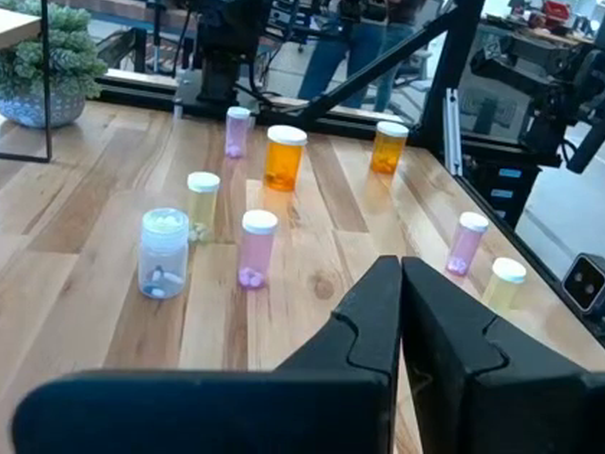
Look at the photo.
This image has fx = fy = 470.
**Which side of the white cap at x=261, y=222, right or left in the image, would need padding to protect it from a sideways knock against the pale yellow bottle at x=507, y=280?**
right

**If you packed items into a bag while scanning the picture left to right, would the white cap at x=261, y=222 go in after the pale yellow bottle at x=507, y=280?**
no

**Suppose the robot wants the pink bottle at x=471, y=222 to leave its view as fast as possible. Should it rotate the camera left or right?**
left

